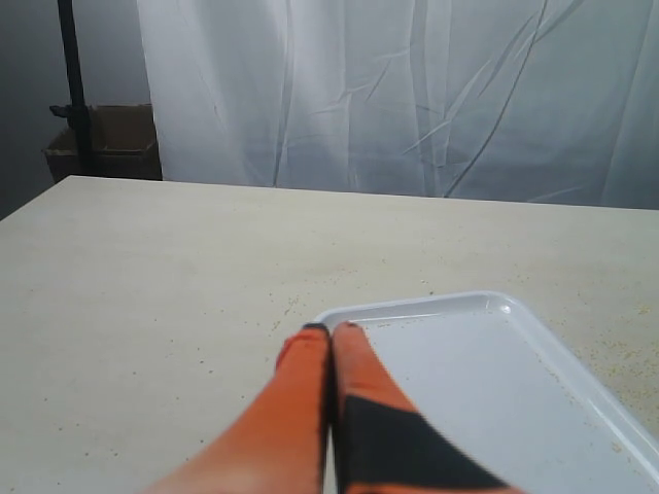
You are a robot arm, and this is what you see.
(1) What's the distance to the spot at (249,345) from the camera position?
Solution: 17 in from the camera.
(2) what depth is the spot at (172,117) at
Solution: About 33 in from the camera.
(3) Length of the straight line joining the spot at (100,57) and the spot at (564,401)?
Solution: Around 41 in.
